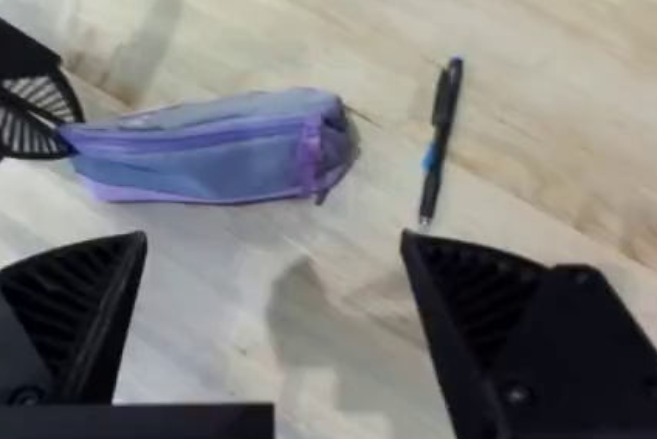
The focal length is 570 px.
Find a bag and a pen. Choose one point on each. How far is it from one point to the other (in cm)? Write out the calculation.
Bag: at (250, 148), depth ≈ 38.5 cm
Pen: at (450, 79), depth ≈ 44.0 cm
Difference in the image plane ≈ 16.4 cm
Depth difference = 44.0 − 38.5 = 5.5 cm
Total distance = √(difference in the image plane² + depth difference²) = √(16.4² + 5.5²) = 17.3 cm
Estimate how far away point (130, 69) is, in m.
0.502
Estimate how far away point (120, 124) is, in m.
0.405
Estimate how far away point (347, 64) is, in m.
0.467
